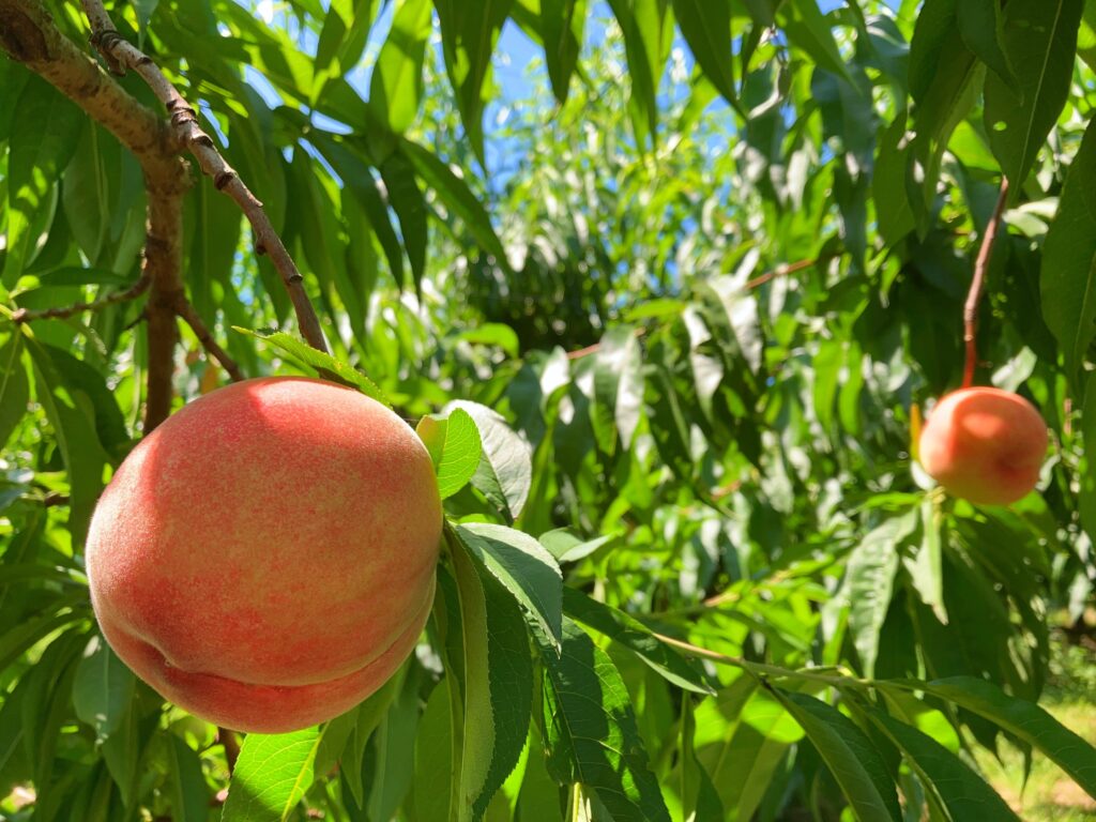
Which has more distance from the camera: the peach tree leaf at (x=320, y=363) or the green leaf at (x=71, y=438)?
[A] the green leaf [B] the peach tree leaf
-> [A] the green leaf
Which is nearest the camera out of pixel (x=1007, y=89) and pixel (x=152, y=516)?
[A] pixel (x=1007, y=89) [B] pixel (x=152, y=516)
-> [B] pixel (x=152, y=516)
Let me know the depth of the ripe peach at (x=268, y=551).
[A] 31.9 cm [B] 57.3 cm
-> [A] 31.9 cm
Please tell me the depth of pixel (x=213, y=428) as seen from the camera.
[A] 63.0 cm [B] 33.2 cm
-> [B] 33.2 cm
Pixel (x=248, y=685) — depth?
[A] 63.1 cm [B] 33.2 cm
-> [B] 33.2 cm
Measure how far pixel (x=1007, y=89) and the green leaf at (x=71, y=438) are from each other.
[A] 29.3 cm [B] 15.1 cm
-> [A] 29.3 cm
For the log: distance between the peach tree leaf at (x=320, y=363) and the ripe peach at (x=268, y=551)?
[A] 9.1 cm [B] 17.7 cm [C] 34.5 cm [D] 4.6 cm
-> [D] 4.6 cm
